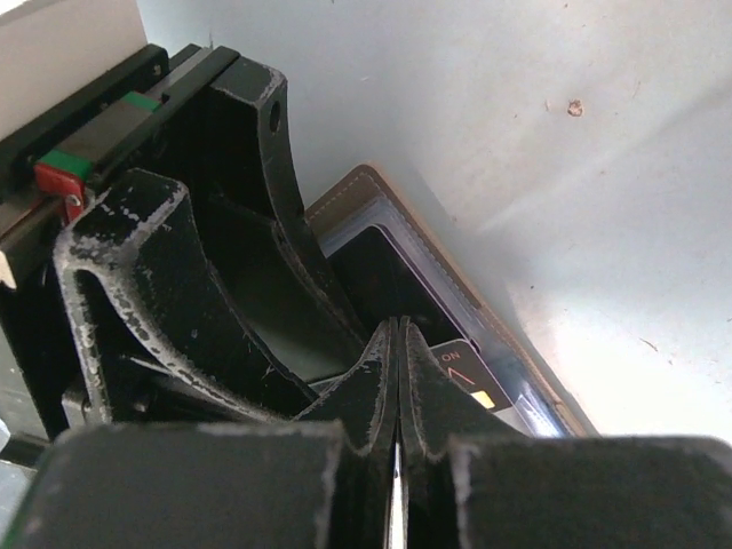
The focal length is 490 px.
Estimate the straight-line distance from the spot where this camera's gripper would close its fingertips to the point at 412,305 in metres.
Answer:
0.011

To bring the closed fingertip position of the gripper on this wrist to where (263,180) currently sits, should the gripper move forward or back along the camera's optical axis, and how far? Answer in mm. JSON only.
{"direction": "back", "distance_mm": 27}

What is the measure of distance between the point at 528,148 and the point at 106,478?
0.129 metres

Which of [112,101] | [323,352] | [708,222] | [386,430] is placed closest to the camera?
[386,430]

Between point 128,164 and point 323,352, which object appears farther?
point 323,352

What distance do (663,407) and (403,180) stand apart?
110 mm

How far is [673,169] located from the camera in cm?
12.1

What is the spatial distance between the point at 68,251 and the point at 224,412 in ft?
0.223

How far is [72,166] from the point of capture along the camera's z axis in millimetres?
84

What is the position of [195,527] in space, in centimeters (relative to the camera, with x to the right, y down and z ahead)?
(-1.0, 1.5, 3.0)

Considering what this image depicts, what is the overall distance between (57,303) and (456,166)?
10.5 centimetres

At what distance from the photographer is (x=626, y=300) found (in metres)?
0.140

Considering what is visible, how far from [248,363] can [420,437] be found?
0.192ft

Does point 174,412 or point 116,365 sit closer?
point 116,365

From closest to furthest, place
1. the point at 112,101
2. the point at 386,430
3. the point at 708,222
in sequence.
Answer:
the point at 386,430
the point at 112,101
the point at 708,222

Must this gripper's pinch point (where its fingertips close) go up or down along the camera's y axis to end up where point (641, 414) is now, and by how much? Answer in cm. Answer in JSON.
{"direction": "down", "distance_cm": 2.9}

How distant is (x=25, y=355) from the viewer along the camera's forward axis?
0.334 feet

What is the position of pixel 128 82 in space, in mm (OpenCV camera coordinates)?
(-48, -39, 103)

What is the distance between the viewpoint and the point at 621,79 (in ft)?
0.387

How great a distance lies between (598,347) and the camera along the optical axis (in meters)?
0.149

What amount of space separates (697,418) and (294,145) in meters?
0.155

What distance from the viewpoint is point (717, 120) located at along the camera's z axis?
0.113 metres

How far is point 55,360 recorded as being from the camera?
0.110 meters

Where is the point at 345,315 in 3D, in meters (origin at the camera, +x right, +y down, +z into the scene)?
(-0.006, 0.013, 0.154)

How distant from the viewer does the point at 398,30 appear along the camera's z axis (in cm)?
13.6

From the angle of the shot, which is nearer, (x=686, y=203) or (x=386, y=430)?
(x=386, y=430)

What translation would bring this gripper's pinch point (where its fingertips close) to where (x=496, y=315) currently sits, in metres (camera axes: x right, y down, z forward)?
(0.033, -0.004, 0.010)
